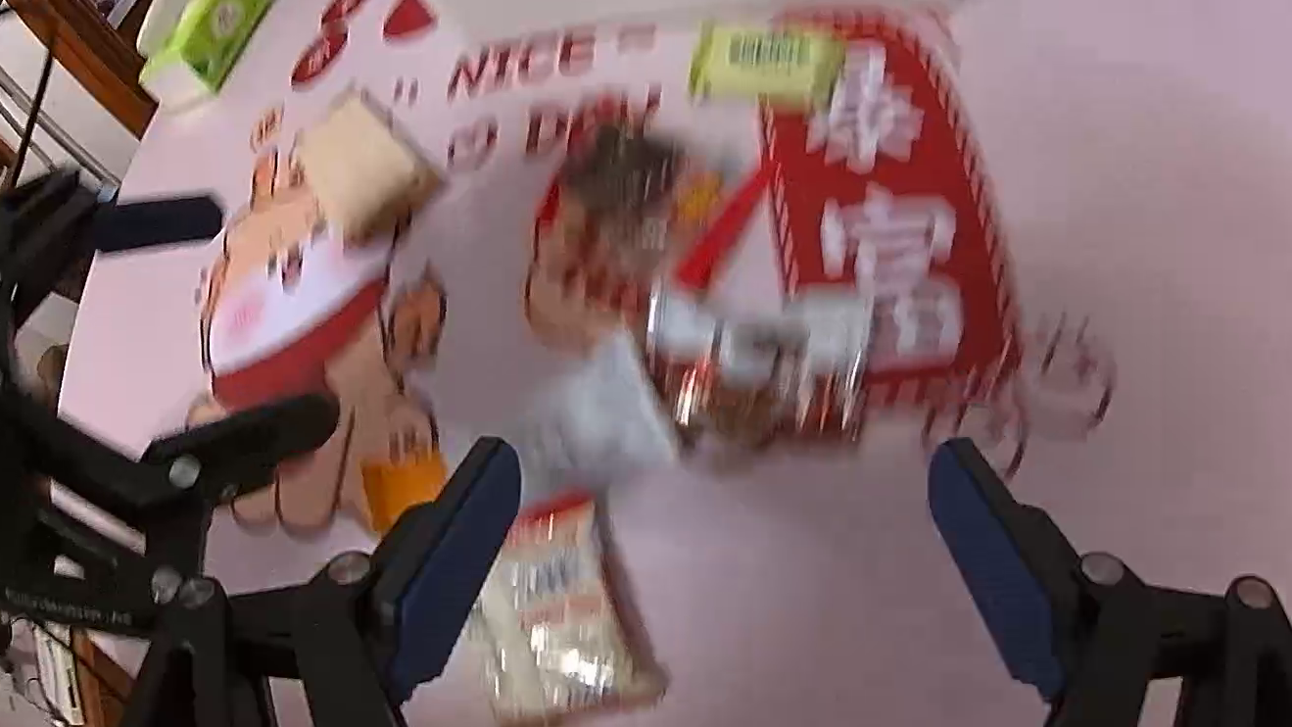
(1) If a photographer sorted just the cracker pack at <551, 616> and the yellow-green pack at <767, 60> into near and far layers, would the cracker pack at <551, 616> go in the foreground or the background?
Solution: the foreground
(2) After a left-right flip of the image, is the beige wafer pack at <365, 166> to the right or left of the yellow-green pack at <767, 60>?
Solution: right
(3) Suppose the picture is shown in a mirror. Does the beige wafer pack at <365, 166> then appear on the left?
Solution: no
